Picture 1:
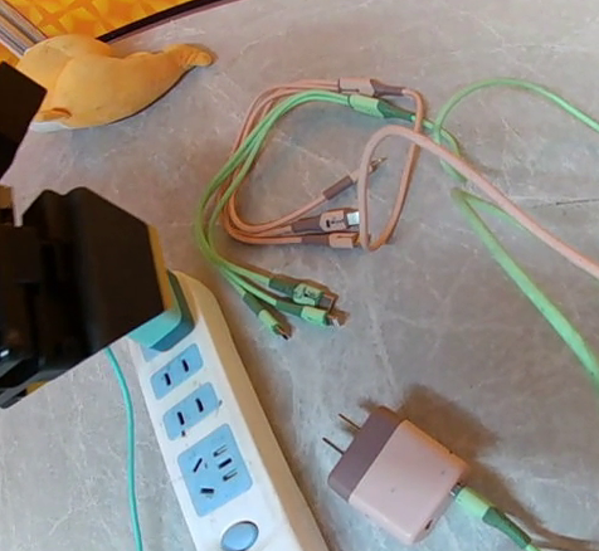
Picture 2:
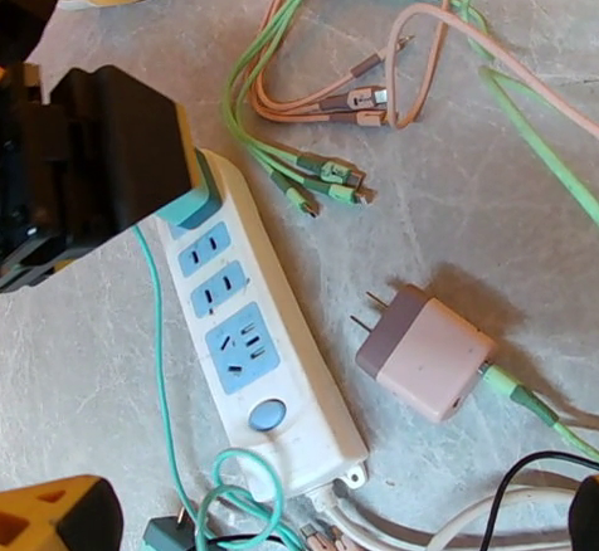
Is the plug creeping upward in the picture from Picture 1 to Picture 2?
Yes
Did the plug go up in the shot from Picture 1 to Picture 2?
Yes
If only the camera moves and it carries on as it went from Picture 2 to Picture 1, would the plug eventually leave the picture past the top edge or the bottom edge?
The bottom edge
